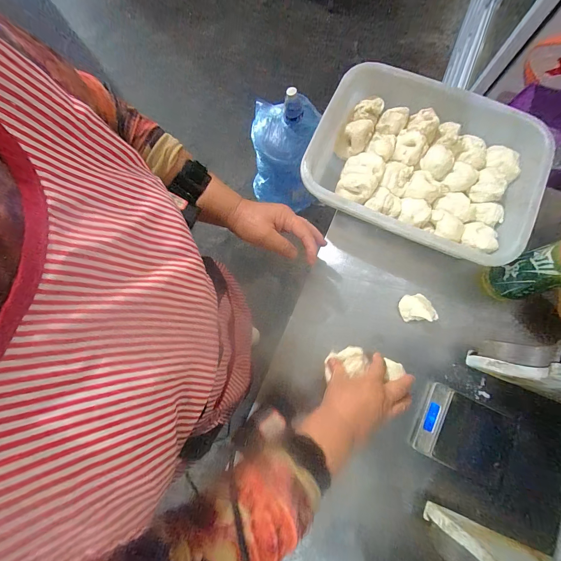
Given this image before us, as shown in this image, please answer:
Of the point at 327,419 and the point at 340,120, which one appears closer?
the point at 327,419

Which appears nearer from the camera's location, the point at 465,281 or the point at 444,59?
the point at 465,281

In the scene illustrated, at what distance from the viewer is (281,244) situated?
396 millimetres

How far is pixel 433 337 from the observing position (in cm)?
48.0

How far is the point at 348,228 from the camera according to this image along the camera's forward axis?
54.3cm

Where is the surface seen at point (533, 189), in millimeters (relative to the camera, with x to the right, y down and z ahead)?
(371, -133, 431)

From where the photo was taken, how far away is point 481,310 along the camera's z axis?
50.2 cm

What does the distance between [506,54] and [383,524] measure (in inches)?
47.32

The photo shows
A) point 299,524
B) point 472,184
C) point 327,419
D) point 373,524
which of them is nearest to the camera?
point 299,524

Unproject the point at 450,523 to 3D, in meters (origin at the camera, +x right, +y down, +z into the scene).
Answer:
(0.216, 0.307, 0.375)

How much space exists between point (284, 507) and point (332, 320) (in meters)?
0.280

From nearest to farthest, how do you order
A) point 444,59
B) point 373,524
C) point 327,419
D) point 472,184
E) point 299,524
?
point 299,524, point 327,419, point 373,524, point 472,184, point 444,59

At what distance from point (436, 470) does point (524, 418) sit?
14.8 centimetres

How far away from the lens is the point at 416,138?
49.0 centimetres

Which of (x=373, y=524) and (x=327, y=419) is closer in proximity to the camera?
(x=327, y=419)

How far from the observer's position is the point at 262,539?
24.3 centimetres

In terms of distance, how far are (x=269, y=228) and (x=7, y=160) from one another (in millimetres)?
265

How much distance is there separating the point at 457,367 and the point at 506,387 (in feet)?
0.224

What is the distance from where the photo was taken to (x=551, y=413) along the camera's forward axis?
41.7cm

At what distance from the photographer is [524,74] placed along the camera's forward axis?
0.838 metres

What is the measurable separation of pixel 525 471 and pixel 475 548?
141mm

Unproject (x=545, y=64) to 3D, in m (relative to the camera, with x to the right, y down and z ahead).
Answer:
(0.721, -0.586, 0.798)

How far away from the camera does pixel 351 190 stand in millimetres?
479
